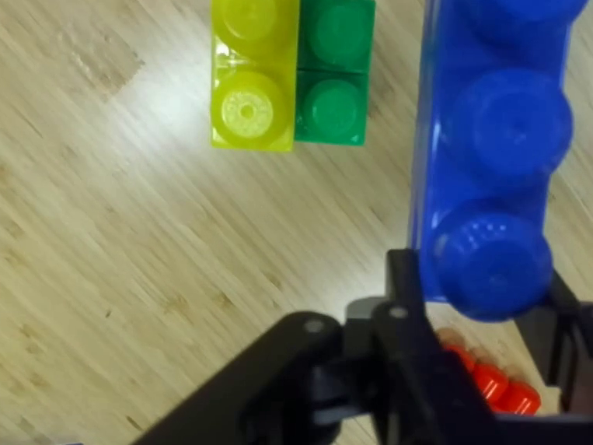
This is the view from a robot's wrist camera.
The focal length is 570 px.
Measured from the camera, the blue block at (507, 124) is 0.124 metres away.
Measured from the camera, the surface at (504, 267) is 0.132 metres away.
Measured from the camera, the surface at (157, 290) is 0.420 metres away.
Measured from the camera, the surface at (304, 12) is 0.223 metres away.
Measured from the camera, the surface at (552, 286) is 0.137 metres away.
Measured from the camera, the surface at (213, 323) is 0.427 metres away.
